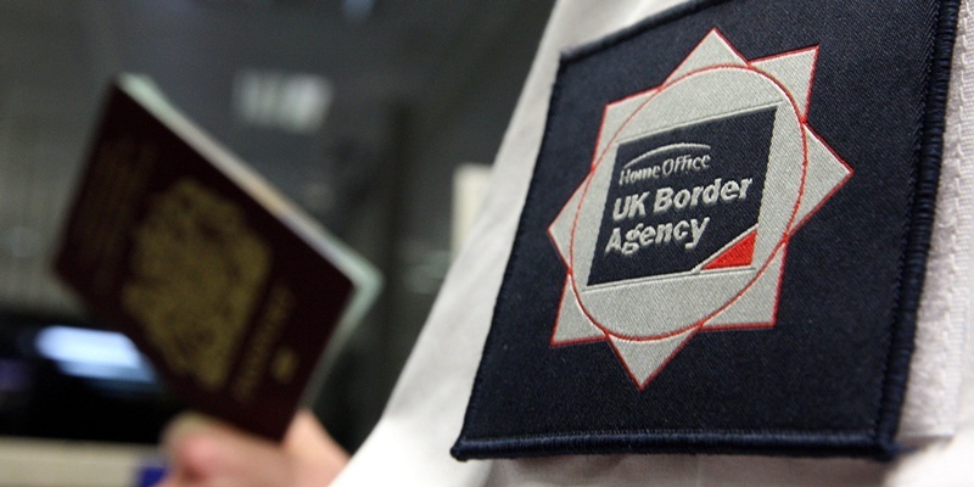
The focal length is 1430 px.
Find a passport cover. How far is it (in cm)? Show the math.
Pixel: (205, 264)
Edge pixels: (99, 129), (311, 396)
Size in pixels = √((311 − 99)² + (396 − 129)²) = 341 px
Actual size ≈ 13.9 cm
Depth = focal length × actual size ÷ size in pixels = 1430 × 13.9 ÷ 341 = 58.3 cm
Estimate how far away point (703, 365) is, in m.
0.298
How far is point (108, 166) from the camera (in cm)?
61.4
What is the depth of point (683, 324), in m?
0.305
